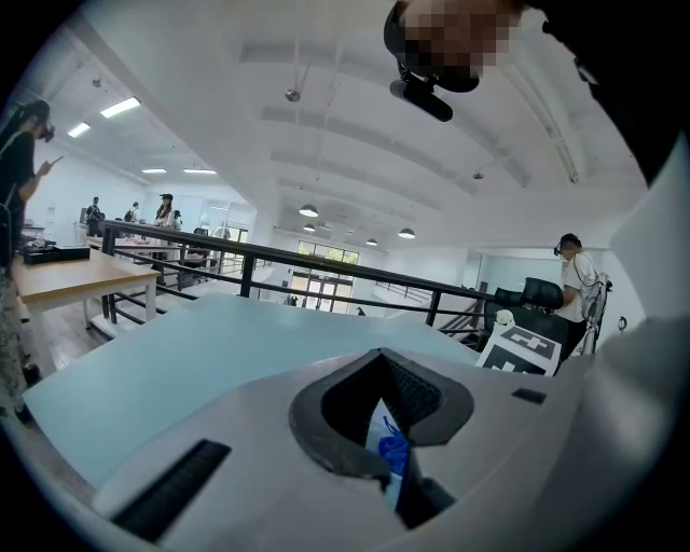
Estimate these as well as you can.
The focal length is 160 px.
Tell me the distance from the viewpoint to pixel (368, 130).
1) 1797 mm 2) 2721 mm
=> 2
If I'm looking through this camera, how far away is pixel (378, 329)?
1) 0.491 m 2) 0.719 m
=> 2
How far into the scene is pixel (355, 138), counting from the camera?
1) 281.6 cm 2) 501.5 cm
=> 1
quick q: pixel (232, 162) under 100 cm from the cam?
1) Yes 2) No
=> 2
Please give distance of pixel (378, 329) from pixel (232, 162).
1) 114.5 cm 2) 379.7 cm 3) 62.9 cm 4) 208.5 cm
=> 2
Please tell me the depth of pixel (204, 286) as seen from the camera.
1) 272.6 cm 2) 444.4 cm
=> 1
